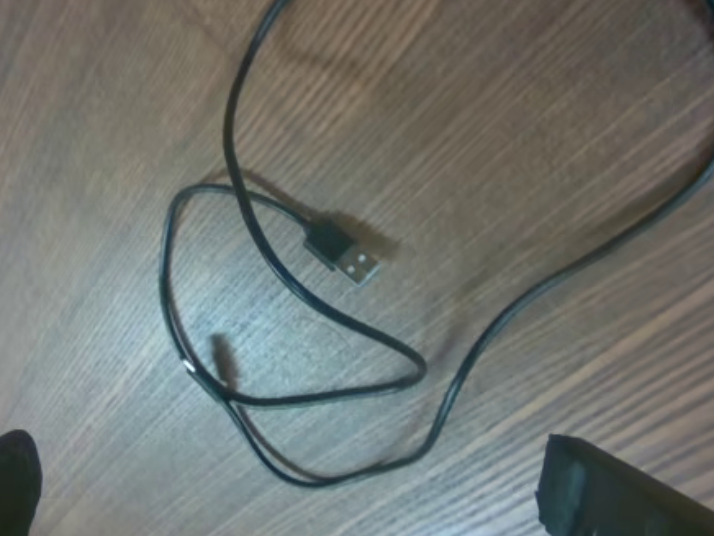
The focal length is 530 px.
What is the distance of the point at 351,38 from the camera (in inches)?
7.41

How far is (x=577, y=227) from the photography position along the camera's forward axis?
183 mm

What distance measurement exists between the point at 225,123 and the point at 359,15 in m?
0.067

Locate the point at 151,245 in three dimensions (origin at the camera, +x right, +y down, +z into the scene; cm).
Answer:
(-9.7, -1.1, 24.0)

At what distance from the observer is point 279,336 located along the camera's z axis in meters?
0.231

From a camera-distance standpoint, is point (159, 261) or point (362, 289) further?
point (159, 261)

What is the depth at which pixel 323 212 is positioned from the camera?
0.687 ft

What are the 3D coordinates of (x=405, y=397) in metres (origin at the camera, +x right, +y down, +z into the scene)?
(0.019, 0.053, 0.219)

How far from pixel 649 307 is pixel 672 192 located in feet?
0.122

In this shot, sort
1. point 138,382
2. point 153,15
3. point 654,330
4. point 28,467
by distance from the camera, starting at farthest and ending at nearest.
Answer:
1. point 138,382
2. point 153,15
3. point 654,330
4. point 28,467

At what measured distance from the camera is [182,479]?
27.4 centimetres

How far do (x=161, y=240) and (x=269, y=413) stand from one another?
9.5cm

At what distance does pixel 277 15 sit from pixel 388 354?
137 mm

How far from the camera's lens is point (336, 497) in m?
0.244

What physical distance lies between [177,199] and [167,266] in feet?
0.111

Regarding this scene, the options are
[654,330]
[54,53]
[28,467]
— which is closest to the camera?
[28,467]

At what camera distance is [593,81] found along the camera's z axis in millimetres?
170

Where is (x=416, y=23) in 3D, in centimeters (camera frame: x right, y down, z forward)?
(2.0, -8.2, 18.1)

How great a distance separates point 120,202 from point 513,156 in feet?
0.568

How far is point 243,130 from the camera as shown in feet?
0.691

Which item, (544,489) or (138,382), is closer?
(544,489)

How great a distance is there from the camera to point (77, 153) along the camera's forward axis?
0.791ft
